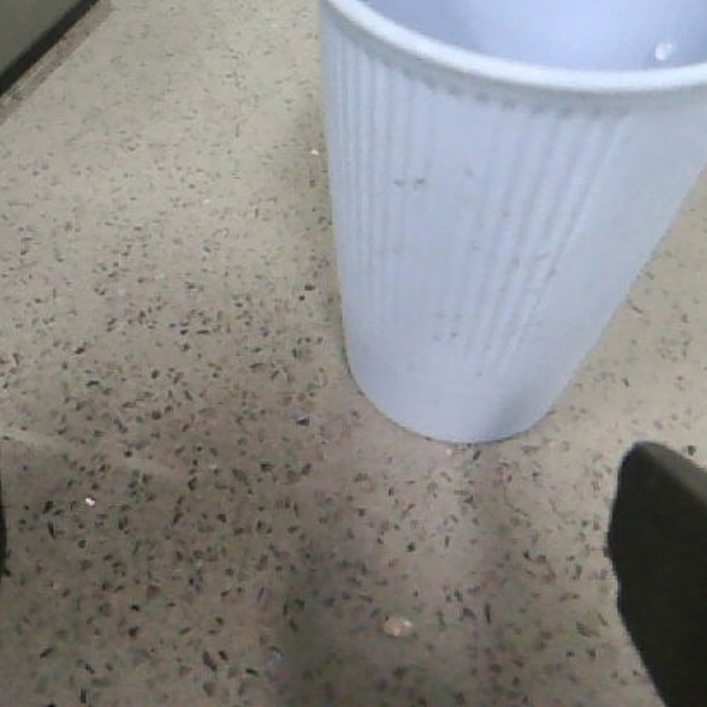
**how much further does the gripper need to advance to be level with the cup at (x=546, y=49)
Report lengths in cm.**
Still 9.1 centimetres.

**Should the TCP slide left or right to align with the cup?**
My answer: right.

